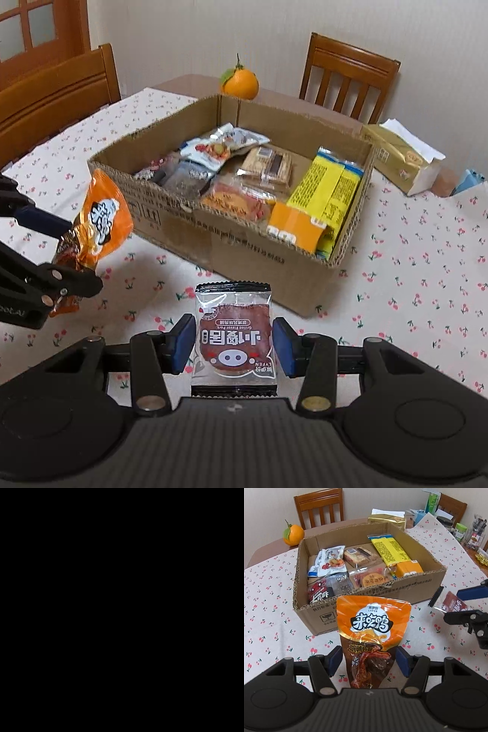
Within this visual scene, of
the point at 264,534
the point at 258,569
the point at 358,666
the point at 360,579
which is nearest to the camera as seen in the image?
the point at 358,666

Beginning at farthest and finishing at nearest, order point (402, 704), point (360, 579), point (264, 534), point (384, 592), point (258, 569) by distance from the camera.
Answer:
point (264, 534), point (258, 569), point (360, 579), point (384, 592), point (402, 704)

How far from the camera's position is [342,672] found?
198 millimetres

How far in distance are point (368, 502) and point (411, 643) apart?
1.29m

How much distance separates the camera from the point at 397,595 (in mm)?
221

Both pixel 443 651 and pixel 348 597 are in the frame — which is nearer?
pixel 348 597

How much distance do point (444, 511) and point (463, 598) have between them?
1471mm

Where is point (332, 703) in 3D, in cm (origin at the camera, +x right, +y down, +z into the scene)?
(-1.4, 3.9, 4.9)

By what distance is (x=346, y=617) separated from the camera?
14.7 cm

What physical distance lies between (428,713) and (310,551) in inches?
15.92

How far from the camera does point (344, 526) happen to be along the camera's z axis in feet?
1.68

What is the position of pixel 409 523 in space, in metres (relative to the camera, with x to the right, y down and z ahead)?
(0.189, -0.386, 0.532)

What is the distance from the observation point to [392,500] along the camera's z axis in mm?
1039

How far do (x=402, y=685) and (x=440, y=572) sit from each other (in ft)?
0.62

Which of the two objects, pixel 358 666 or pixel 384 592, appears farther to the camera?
pixel 384 592

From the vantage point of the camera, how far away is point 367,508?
1067mm

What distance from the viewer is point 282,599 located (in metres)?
0.29

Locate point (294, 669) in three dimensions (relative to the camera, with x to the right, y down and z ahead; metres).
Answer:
(-0.047, 0.039, 0.080)

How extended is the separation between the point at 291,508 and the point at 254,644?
1149 millimetres

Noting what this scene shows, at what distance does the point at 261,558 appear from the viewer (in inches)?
16.40

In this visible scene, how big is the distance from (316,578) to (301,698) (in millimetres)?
270

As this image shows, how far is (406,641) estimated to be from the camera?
0.738ft

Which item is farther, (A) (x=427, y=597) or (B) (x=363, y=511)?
(B) (x=363, y=511)
